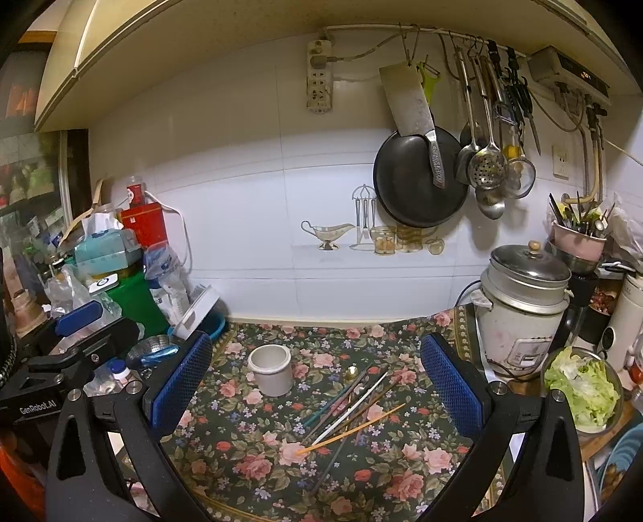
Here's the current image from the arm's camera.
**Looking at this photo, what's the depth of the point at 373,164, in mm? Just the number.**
546

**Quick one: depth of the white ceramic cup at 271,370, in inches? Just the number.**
18.2

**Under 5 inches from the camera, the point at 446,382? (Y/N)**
Y

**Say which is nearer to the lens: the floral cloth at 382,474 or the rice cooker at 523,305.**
floral cloth

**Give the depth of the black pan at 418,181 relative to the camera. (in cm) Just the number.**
47.2

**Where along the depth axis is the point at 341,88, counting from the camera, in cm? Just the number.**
48.4

